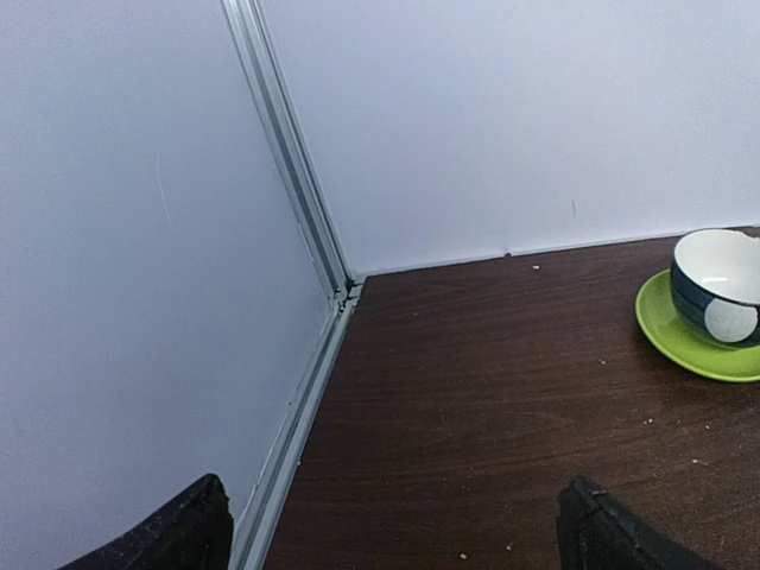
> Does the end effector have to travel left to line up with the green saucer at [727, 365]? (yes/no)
no
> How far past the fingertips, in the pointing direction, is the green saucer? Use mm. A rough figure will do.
about 125 millimeters
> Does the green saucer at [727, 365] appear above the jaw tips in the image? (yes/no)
yes
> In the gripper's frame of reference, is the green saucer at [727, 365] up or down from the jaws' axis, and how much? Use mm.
54 millimeters down
